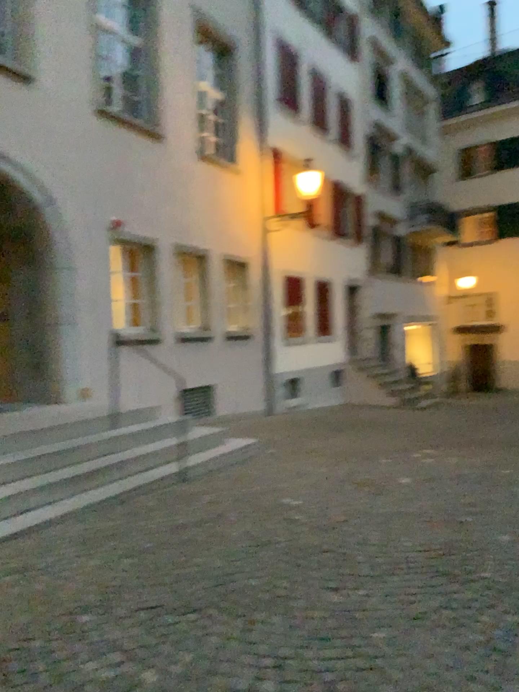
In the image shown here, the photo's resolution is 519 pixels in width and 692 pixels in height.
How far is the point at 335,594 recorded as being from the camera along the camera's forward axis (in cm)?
324

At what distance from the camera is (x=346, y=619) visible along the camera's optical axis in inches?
116

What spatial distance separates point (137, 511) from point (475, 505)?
9.26ft

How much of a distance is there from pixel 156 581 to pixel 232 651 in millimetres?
862

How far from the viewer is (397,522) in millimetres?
4523

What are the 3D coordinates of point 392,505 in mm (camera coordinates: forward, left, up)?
(4941, -1142, -1428)

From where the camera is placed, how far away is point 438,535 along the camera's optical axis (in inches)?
166

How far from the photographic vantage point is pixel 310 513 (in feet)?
15.5

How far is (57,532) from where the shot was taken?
13.3 ft

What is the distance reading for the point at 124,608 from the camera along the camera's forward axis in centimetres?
299

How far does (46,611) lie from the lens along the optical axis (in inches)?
115

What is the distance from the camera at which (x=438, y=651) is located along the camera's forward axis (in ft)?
8.75

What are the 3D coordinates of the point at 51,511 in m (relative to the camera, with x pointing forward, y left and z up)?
(4.39, 1.57, -1.31)

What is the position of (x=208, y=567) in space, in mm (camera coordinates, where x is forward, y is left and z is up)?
(3562, 309, -1412)
